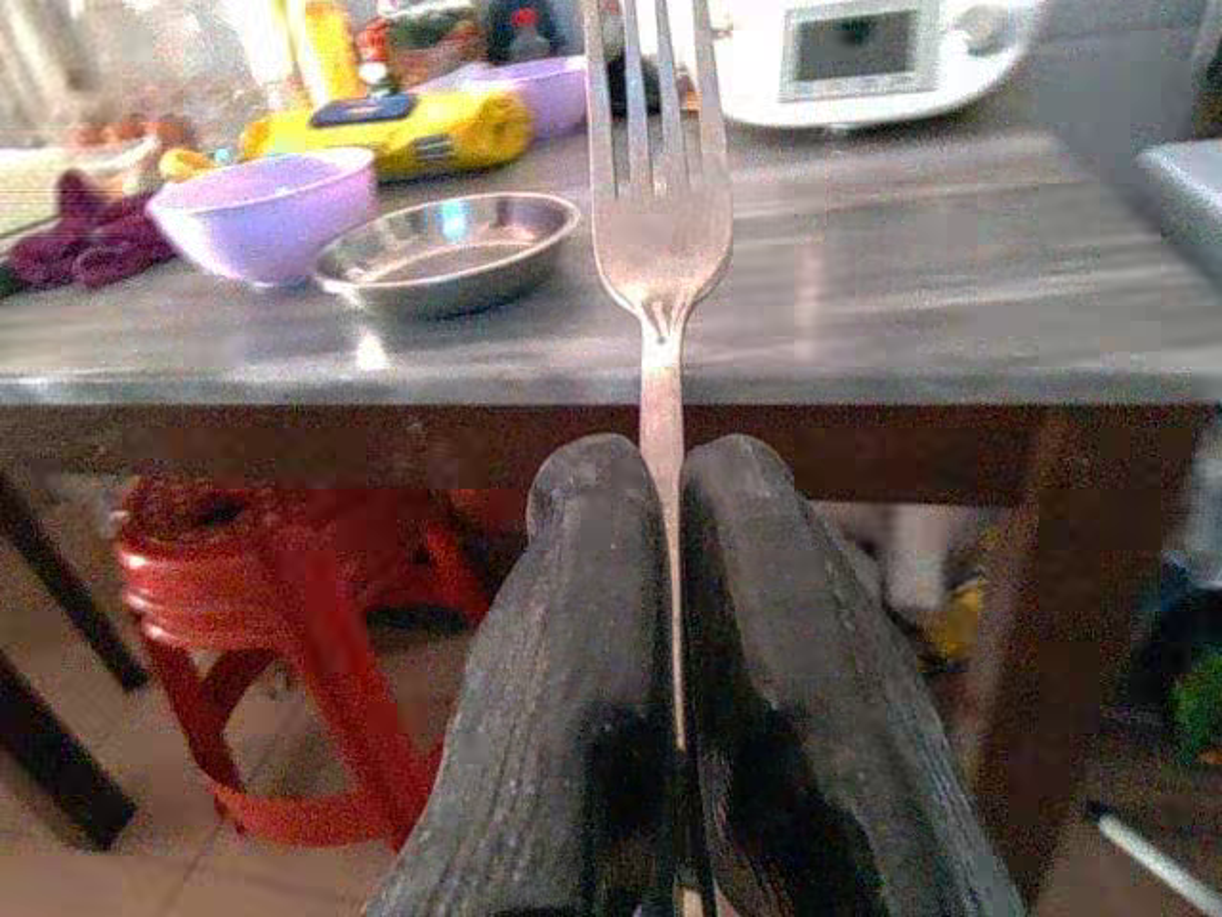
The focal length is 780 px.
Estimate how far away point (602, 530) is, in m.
0.075
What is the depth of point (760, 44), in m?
0.644
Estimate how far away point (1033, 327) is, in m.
0.316
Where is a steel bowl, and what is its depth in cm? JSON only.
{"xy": [367, 266], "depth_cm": 48.5}
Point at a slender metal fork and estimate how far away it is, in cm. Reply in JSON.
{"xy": [663, 218], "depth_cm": 13.2}
